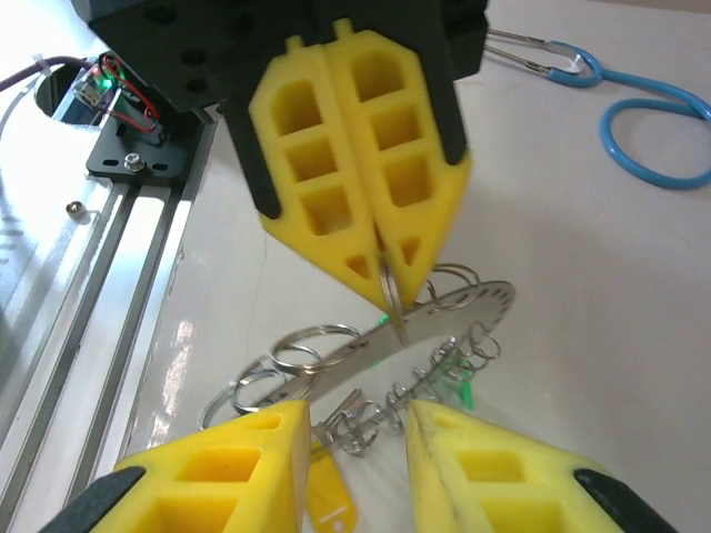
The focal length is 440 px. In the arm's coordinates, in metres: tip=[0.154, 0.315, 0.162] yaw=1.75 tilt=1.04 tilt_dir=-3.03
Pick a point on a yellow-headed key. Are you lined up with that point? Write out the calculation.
Yellow-headed key: pixel (328, 494)
Going straight down, the gripper lands at: (320, 492)
Offset right in the image ≈ 0.004 m
Offset up in the image ≈ -0.001 m
Image right, in the arm's axes = (cos(yaw), sin(yaw)) = (cos(1.75), sin(1.75)) = (-0.178, 0.984)
Image up, in the arm's axes = (-sin(yaw), cos(yaw)) = (-0.984, -0.178)
Move = offset right · image right + offset up · image up = 0.004 · (-0.178, 0.984) + (-0.001) · (-0.984, -0.178) = (0.000, 0.004) m
New position = tip + move = (0.154, 0.315) + (0.000, 0.004) = (0.154, 0.319) m
Distance to move = √(0.000² + 0.004²) = 0.004 m
Lined up (within 0.02 m)? 0.004 < 0.02, so yes
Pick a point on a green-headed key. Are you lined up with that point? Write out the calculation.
Green-headed key: pixel (464, 386)
Going straight down, the gripper lands at: (320, 492)
Offset right in the image ≈ 0.082 m
Offset up in the image ≈ 0.057 m
Image right, in the arm's axes = (cos(yaw), sin(yaw)) = (cos(1.75), sin(1.75)) = (-0.178, 0.984)
Image up, in the arm's axes = (-sin(yaw), cos(yaw)) = (-0.984, -0.178)
Move = offset right · image right + offset up · image up = 0.082 · (-0.178, 0.984) + 0.057 · (-0.984, -0.178) = (-0.071, 0.071) m
New position = tip + move = (0.154, 0.315) + (-0.071, 0.071) = (0.083, 0.386) m
Distance to move = √((-0.071)² + 0.071²) = 0.100 m
Lined up (within 0.02 m)? 0.100 ≥ 0.02, so no
